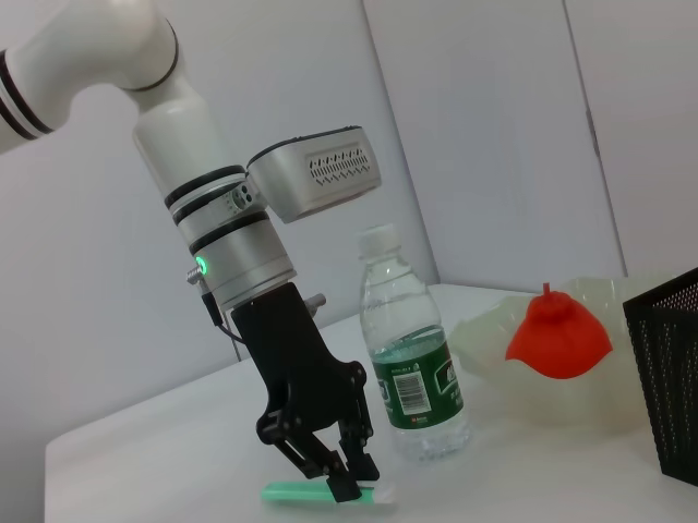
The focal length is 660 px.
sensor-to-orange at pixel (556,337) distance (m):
0.54
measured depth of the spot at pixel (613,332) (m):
0.59
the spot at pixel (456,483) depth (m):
0.45
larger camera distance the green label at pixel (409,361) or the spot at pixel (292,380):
green label at pixel (409,361)
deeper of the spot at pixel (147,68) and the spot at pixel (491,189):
spot at pixel (491,189)
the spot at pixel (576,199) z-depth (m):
0.73
